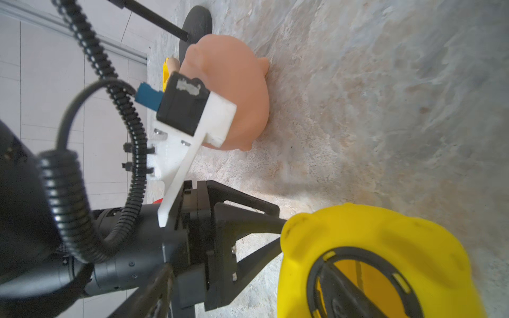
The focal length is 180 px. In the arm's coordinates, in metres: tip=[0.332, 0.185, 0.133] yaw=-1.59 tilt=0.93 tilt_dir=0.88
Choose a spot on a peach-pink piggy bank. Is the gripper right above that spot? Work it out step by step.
Peach-pink piggy bank: at (220, 60)
Going straight down, the gripper lands at: (278, 256)
Gap right in the picture ≈ -0.064 m
Gap up in the picture ≈ 0.149 m
Picture right, in the arm's axes = (cos(yaw), sin(yaw)) = (cos(-1.59), sin(-1.59)) = (-0.019, -1.000)
Picture up, in the arm's axes = (-sin(yaw), cos(yaw)) = (1.000, -0.019)
Move = gap right · picture right + gap up · picture up = -0.064 · (-0.019, -1.000) + 0.149 · (1.000, -0.019) = (0.150, 0.061) m
New position = tip + move = (0.332, 0.185) + (0.150, 0.061) = (0.482, 0.246) m
Length of the move = √(0.150² + 0.061²) = 0.162 m
Lined up (within 0.02 m)? 0.162 ≥ 0.02, so no
